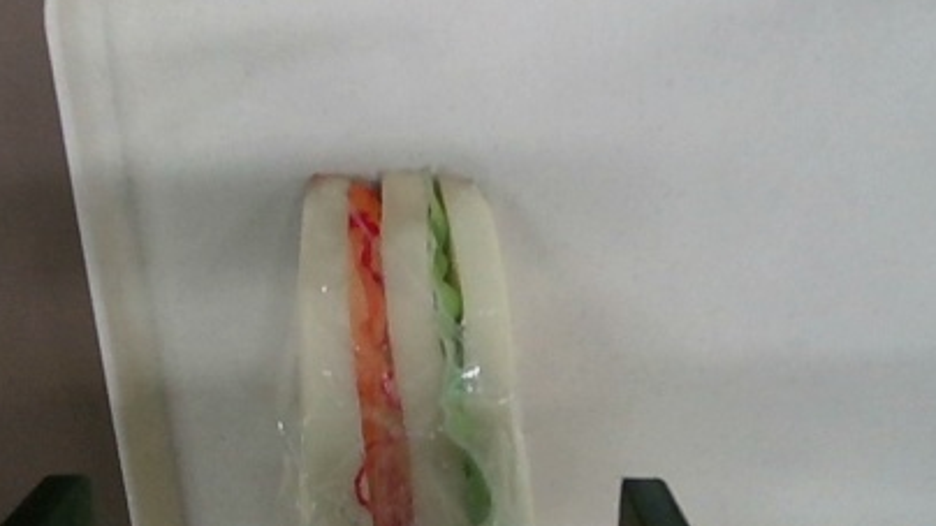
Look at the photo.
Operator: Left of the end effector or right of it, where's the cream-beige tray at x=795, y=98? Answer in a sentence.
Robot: In this image, the cream-beige tray at x=795, y=98 sits on the gripper's right.
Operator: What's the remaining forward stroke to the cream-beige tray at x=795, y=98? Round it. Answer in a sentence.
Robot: The forward distance from the fingertips along the gripper's pointing direction to the cream-beige tray at x=795, y=98 is 7 cm.
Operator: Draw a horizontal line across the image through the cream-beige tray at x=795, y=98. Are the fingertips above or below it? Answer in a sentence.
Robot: In the image, the fingertips are below the cream-beige tray at x=795, y=98.
